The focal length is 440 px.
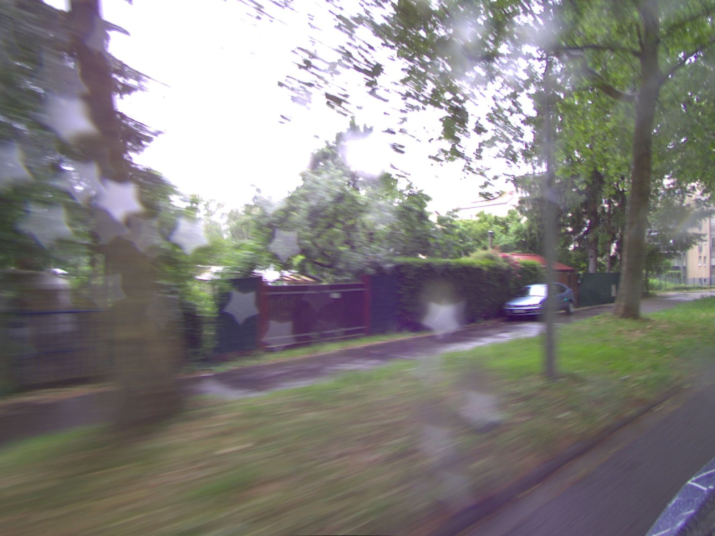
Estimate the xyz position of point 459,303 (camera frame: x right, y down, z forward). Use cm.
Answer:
(390, 129, 1711)

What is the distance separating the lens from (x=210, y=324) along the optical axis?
10608 mm

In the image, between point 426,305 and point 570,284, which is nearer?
point 426,305

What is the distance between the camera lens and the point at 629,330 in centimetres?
970

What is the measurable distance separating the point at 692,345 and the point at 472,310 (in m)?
10.4

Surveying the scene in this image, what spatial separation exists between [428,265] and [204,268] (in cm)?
792

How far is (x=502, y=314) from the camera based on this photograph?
19.4m

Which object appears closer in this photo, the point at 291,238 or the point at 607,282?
the point at 291,238

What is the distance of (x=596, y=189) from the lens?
28155mm

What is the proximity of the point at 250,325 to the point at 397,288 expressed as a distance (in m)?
5.63

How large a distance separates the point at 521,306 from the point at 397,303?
19.4 feet

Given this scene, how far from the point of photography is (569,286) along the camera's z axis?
19756 millimetres

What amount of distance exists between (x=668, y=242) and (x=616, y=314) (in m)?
23.5

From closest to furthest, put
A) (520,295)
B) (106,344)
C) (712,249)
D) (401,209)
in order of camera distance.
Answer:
(106,344), (401,209), (520,295), (712,249)

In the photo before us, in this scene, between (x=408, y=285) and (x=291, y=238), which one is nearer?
(x=408, y=285)

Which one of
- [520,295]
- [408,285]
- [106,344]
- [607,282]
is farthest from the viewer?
[607,282]

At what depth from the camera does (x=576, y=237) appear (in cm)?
3212

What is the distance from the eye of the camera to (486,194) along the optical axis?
569 inches

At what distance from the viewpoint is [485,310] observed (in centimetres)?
1850

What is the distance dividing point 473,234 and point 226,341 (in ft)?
87.2

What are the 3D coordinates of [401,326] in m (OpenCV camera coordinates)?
(1.57, 2.00, 15.84)

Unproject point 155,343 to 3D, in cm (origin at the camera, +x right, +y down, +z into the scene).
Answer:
(-443, 160, 962)

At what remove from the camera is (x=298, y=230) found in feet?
55.3
